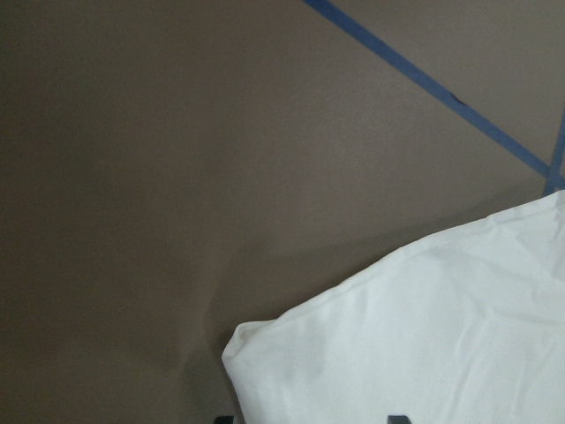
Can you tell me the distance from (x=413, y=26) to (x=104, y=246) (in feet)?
0.708

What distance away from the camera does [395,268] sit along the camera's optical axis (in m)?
0.231

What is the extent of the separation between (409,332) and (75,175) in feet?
0.621

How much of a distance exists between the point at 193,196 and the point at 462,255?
0.164 meters

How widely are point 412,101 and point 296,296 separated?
0.135m

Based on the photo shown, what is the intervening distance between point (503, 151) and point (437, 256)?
0.297ft

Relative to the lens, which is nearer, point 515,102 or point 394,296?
point 394,296

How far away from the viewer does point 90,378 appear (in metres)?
0.173

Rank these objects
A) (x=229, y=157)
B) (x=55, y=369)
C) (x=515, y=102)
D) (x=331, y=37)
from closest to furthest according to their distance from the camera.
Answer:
(x=55, y=369)
(x=229, y=157)
(x=331, y=37)
(x=515, y=102)

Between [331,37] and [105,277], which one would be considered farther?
[331,37]

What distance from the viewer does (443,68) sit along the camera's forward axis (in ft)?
0.844

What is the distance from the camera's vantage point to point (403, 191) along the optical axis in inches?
9.39

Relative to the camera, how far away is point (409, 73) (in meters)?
0.246

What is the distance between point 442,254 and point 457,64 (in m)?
0.122

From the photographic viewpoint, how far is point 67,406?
0.169 metres

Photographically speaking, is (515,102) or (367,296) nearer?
(367,296)

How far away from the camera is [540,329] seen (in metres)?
0.271

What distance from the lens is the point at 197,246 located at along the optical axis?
19.4 cm

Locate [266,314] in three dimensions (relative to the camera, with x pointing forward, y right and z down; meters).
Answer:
(0.204, -0.008, 0.050)

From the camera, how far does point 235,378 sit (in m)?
0.190

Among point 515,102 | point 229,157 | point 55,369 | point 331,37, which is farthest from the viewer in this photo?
point 515,102

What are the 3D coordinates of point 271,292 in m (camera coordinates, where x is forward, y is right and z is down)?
(0.205, -0.006, 0.039)

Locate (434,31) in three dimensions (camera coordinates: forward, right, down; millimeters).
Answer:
(258, 95, -115)
